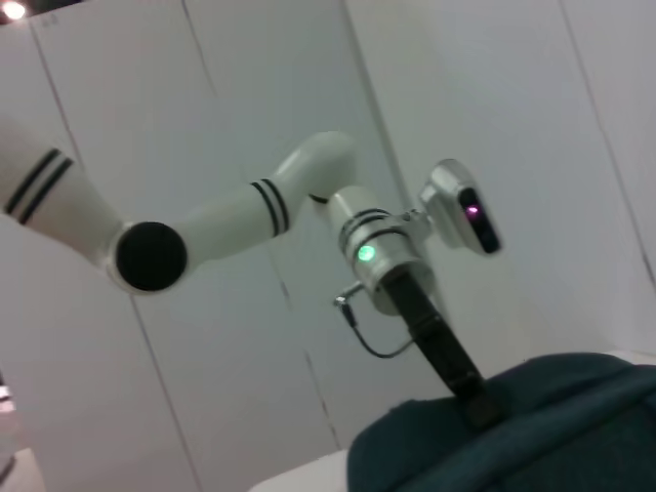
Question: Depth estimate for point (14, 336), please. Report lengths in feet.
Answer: 5.4 feet

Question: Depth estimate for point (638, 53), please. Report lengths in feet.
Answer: 2.3 feet

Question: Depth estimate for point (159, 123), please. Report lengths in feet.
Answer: 5.3 feet

